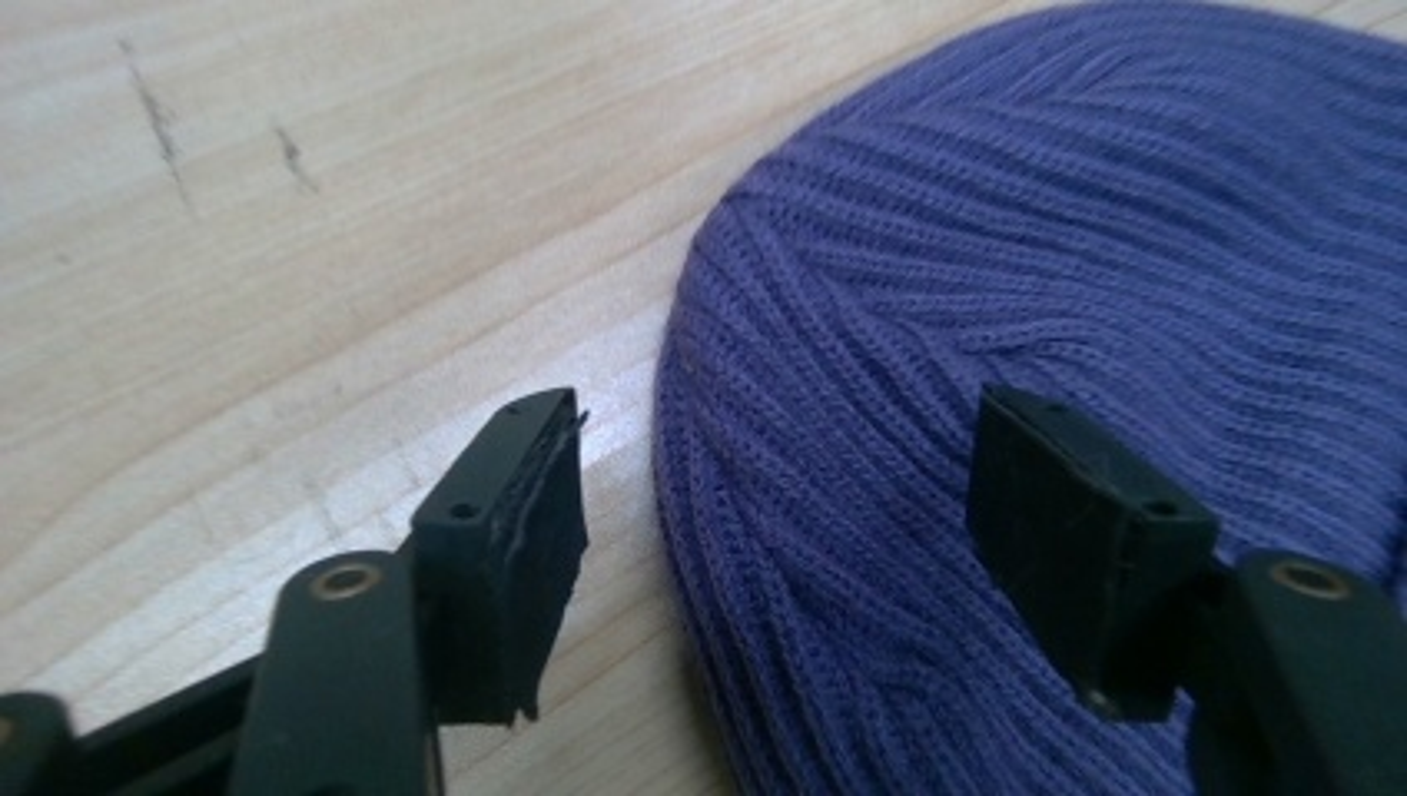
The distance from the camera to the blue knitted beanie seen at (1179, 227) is 138 millimeters.
